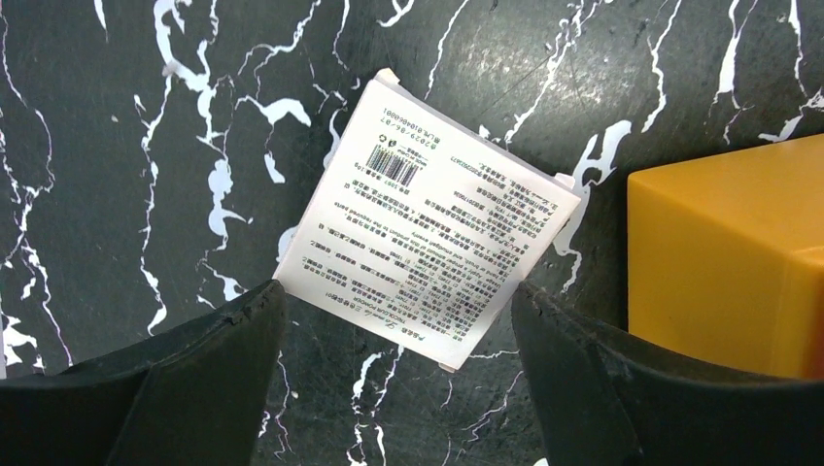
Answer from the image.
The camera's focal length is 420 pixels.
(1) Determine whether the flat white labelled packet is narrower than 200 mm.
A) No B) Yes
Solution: B) Yes
